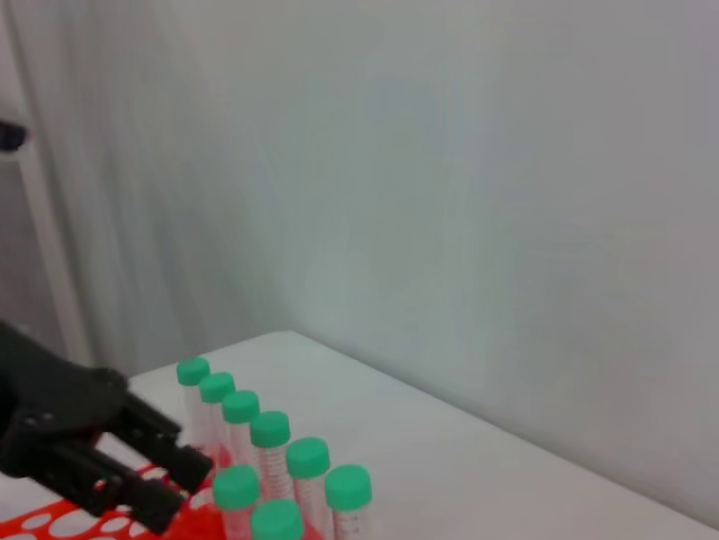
depth reading for the point at (x=528, y=235):
46.4 cm
distance from camera to the point at (x=594, y=93):
40.1 cm
the point at (x=388, y=218) or the point at (x=129, y=345) in front:
the point at (x=388, y=218)
straight-line distance the point at (x=197, y=86) to the point at (x=594, y=93):
52.9 cm
